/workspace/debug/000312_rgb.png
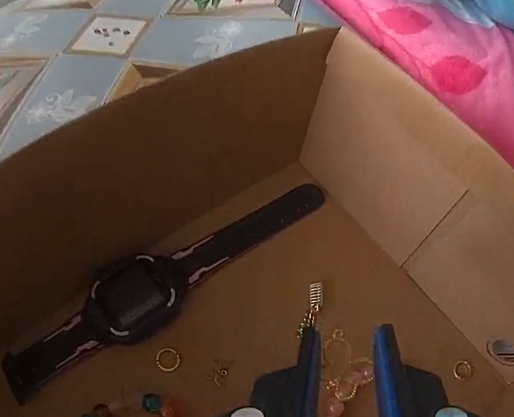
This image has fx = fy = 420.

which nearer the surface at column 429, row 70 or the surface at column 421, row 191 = The surface at column 421, row 191
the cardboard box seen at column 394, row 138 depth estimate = 202 mm
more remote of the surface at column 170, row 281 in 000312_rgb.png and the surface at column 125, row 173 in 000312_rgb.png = The surface at column 170, row 281 in 000312_rgb.png
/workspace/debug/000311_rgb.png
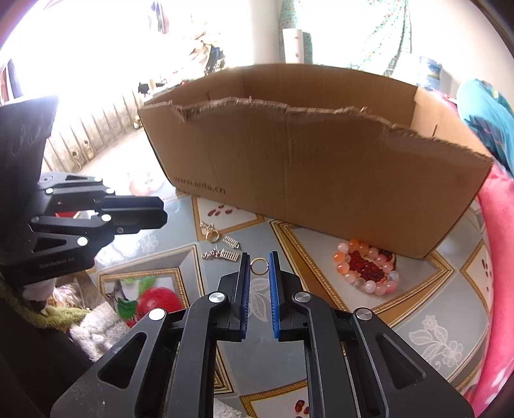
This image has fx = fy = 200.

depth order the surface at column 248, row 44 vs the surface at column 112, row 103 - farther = The surface at column 112, row 103
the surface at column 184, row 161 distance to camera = 180 mm
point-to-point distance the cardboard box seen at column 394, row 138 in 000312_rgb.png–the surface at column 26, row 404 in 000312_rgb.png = 244 mm
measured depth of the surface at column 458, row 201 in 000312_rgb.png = 185 mm
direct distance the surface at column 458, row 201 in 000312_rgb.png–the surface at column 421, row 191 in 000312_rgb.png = 23 mm
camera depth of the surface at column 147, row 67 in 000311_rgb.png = 1600 mm
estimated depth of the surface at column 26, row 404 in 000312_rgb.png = 182 mm
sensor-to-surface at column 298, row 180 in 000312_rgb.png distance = 278 mm
